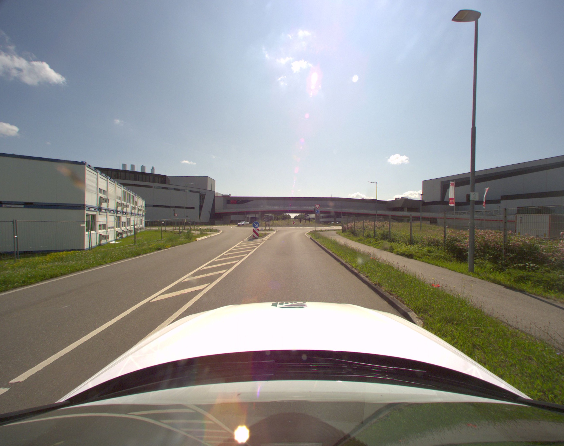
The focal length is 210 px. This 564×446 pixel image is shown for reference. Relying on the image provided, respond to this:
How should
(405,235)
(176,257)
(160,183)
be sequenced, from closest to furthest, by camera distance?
(176,257) → (405,235) → (160,183)

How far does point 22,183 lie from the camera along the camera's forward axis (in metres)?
12.1

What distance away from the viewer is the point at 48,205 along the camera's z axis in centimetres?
1307

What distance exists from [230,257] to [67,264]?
5372mm

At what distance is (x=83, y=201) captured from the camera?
13.4 meters

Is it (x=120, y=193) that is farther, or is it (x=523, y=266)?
(x=120, y=193)

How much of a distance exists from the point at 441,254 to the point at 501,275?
101 inches

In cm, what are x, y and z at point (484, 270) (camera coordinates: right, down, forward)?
(584, 141, 622)

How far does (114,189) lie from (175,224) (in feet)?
130

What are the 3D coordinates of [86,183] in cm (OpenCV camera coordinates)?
(-1294, -243, 1371)

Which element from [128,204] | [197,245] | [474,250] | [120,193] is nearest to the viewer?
[474,250]

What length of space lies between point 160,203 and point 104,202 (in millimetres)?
60439

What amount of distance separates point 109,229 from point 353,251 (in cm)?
2071

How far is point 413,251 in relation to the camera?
9.61 metres

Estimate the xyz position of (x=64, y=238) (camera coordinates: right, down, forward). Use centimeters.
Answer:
(-1363, 104, 1297)

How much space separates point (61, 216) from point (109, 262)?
851 centimetres

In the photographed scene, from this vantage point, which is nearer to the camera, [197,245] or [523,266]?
[523,266]

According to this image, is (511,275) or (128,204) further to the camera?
(128,204)

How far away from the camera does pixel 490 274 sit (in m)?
6.05

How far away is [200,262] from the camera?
26.4 feet

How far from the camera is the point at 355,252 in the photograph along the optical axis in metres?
8.87

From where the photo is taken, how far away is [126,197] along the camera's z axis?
24.2m

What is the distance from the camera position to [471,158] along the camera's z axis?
6654 mm
